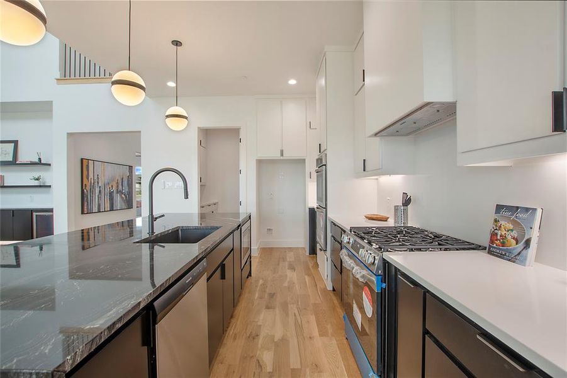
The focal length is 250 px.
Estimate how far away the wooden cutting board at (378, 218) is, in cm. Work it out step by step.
Opposite edges: (364, 216), (389, 218)
True size ~ 25.3 cm
Size in the image = sqrt((389 - 364)**2 + (218 - 216)**2) = 25 px
Depth = focal length * true size / size in the image = 250 * 25.3 / 25 = 253.0 cm
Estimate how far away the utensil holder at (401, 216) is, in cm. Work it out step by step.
Opposite edges: (400, 205), (400, 226)
True size ~ 18.1 cm
Size in the image = 226 - 205 = 21 px
Depth = focal length * true size / size in the image = 250 * 18.1 / 21 = 215.5 cm
